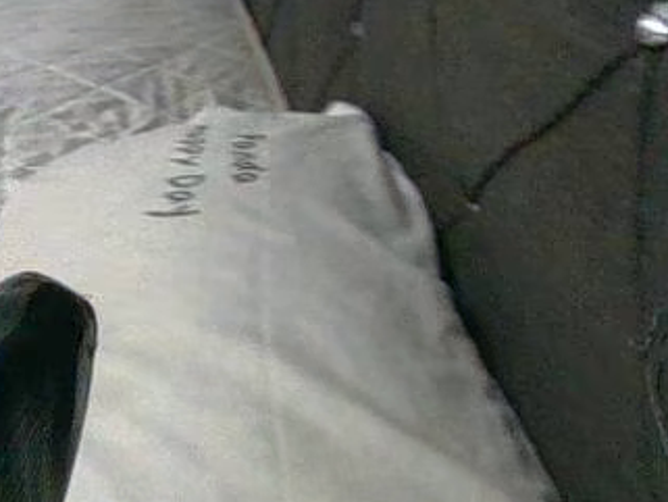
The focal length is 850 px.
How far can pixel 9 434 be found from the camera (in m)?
0.071

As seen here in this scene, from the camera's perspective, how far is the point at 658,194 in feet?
1.108

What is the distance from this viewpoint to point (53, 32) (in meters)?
1.133

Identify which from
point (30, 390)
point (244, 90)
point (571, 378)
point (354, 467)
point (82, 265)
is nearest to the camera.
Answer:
point (30, 390)

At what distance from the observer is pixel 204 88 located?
1036 millimetres

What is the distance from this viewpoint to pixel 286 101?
1.016 m

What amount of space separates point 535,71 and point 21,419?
39.3 centimetres

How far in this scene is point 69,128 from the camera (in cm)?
92.1

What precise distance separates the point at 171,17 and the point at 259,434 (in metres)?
0.954

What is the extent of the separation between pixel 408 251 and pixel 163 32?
75.3 cm

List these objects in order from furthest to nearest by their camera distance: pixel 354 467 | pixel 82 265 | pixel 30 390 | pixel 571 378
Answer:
pixel 82 265 > pixel 571 378 > pixel 354 467 > pixel 30 390

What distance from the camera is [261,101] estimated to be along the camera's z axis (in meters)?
1.018

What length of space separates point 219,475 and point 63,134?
648 millimetres

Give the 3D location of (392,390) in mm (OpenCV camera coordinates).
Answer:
(28, 67, 402)

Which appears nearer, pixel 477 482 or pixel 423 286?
pixel 477 482

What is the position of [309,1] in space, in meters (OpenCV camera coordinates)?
(-0.025, -0.260, 0.894)

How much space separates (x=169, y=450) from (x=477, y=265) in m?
0.225

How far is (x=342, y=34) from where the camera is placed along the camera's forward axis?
77.3cm

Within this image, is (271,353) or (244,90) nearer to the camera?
(271,353)

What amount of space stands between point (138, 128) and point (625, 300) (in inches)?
27.33

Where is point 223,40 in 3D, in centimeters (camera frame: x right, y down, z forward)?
(-15.0, -28.6, 116.2)

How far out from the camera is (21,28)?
1129mm
